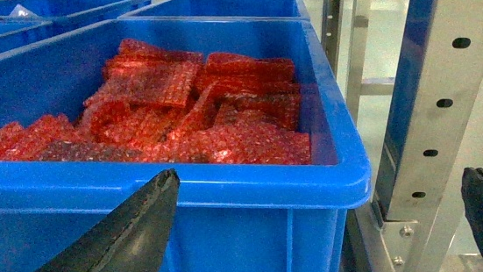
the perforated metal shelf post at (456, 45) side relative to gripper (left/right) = right
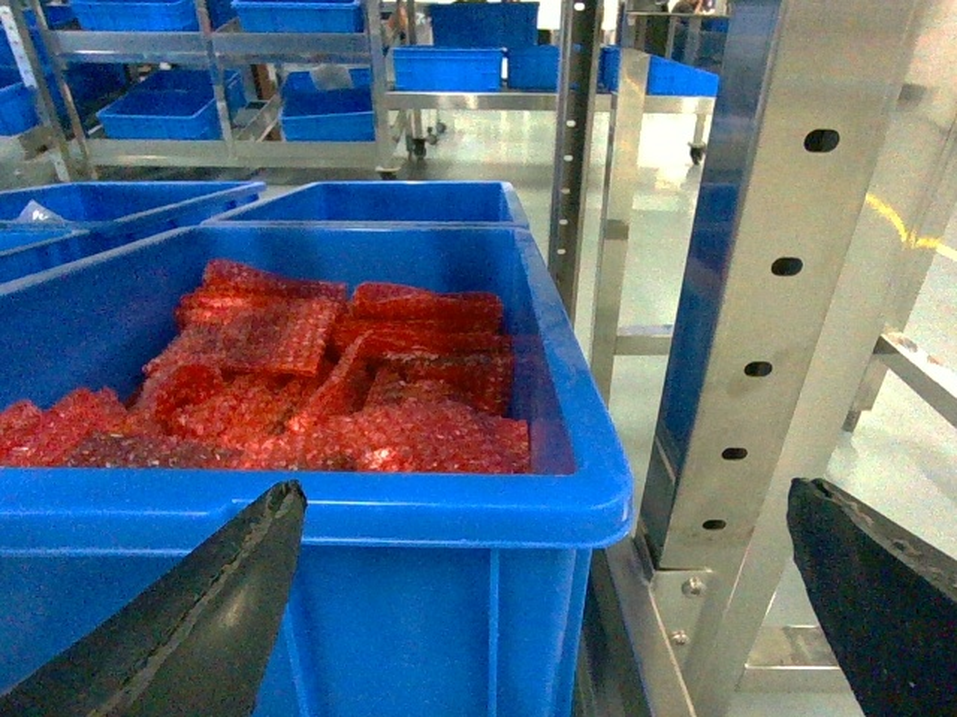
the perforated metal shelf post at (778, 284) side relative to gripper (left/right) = right
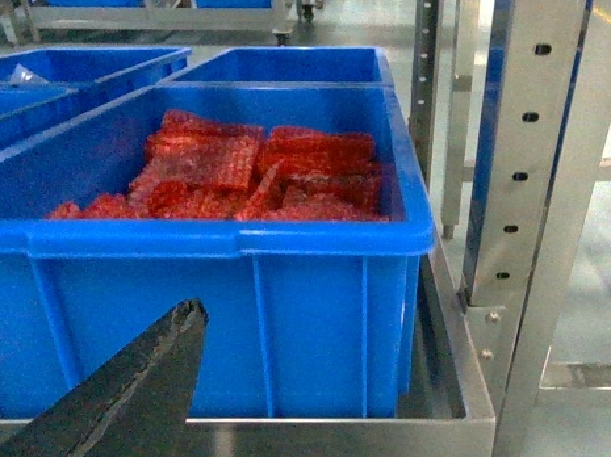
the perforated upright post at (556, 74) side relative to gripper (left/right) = right
